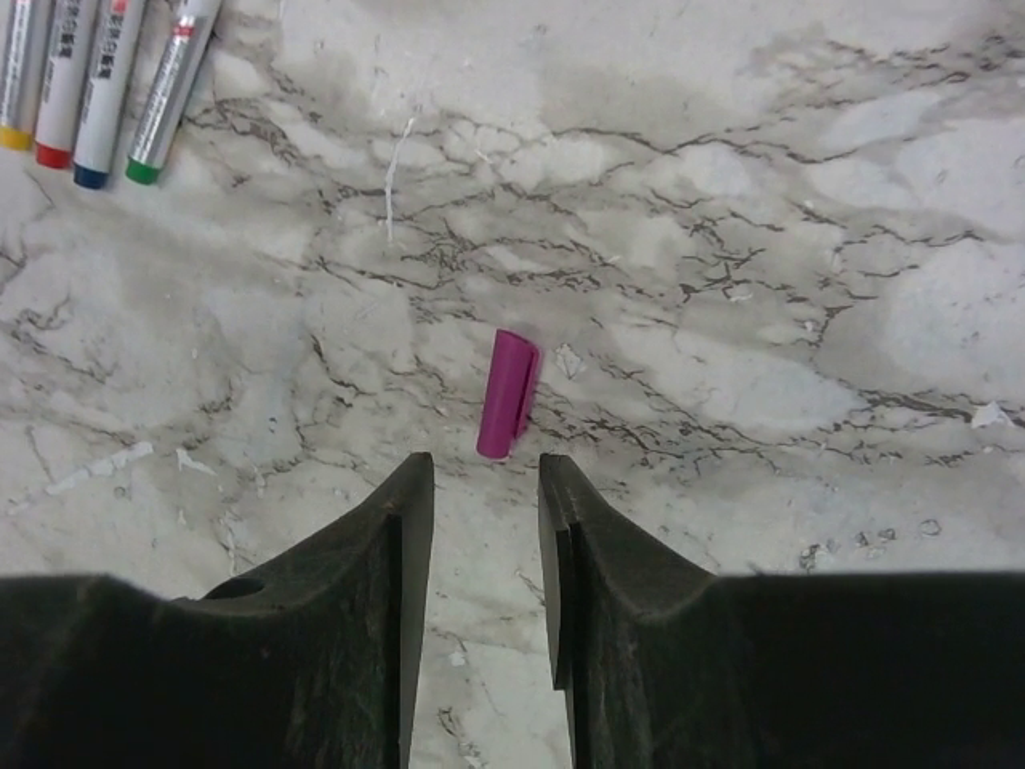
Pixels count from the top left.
[INFO] true length of the short purple plastic cap: 4.1 centimeters
[INFO] the short purple plastic cap - width: 1.6 centimeters
